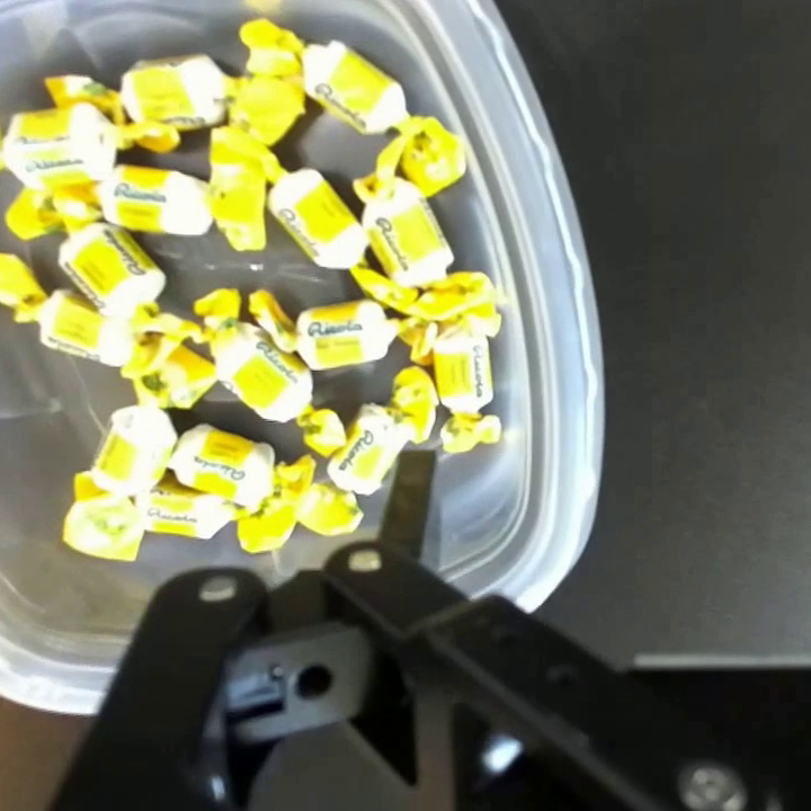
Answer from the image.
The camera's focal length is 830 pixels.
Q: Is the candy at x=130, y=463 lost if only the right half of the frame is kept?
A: yes
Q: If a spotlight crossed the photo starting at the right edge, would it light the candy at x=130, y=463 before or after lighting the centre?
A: after
